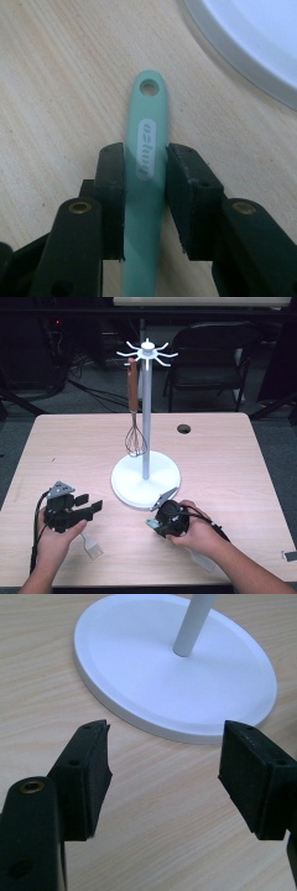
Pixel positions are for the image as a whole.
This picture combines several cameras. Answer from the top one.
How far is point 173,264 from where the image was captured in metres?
0.108

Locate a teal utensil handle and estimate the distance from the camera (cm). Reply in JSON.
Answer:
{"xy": [145, 133], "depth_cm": 9.3}

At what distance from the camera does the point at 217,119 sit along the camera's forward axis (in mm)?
119

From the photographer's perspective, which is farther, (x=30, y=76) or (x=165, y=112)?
(x=30, y=76)

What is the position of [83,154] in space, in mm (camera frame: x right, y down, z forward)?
(-28, 2, 113)

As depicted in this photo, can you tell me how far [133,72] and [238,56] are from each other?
0.147 ft

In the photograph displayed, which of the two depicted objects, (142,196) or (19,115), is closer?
(142,196)

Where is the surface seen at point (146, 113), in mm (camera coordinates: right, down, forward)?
(-1, -12, 95)

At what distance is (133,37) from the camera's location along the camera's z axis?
0.124 meters

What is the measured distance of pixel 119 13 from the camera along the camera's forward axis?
0.411ft

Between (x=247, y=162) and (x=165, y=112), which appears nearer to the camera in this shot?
(x=165, y=112)

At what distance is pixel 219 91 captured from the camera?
122 millimetres

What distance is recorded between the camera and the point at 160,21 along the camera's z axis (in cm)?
12.6

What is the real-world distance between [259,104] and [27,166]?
0.103 metres

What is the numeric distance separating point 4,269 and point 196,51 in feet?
0.368

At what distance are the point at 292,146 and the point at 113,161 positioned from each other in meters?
0.081

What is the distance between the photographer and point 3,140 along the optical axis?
112 mm

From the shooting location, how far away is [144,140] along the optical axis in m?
0.093
